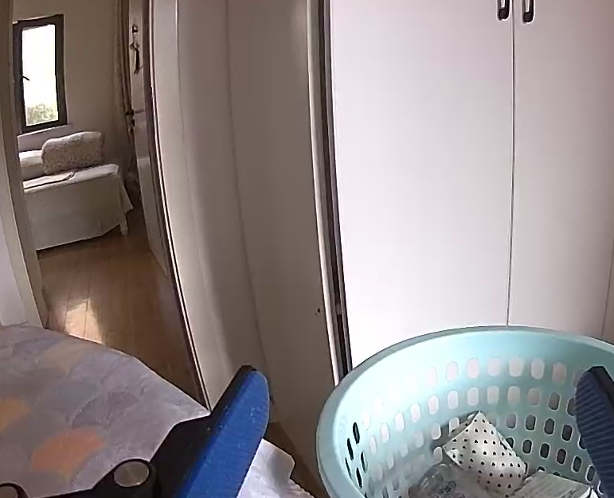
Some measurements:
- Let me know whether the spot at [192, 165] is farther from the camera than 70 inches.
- no
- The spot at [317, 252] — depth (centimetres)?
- The camera is separated from the spot at [317, 252] by 76.2 centimetres.
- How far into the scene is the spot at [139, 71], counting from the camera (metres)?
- The range from the camera to the spot at [139, 71] is 2.620 metres.
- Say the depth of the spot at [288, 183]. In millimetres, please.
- In this image, the depth of the spot at [288, 183] is roughly 836 millimetres.
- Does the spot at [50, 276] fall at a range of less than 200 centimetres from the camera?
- no
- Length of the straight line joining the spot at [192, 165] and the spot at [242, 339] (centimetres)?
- The actual distance between the spot at [192, 165] and the spot at [242, 339] is close to 49.1 centimetres.
